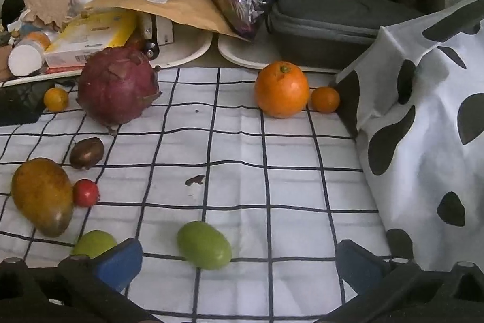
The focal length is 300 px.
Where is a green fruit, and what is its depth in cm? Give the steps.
Location: (205, 245)
Edges: (180, 228), (227, 264)
Span in the image = √((227 − 180)² + (264 − 228)²) = 59 px
Actual span ≈ 3.8 cm
Depth = focal length × actual span / span in the image = 300 × 3.8 / 59 = 19.3 cm
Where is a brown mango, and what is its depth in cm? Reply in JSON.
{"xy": [43, 196], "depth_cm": 18.8}
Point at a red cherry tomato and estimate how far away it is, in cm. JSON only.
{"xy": [86, 192], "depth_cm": 21.3}
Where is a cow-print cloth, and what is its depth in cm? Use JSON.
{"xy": [478, 129], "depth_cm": 18.5}
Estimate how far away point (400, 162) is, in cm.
20.2
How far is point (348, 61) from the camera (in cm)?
29.2
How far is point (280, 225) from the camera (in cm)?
21.1
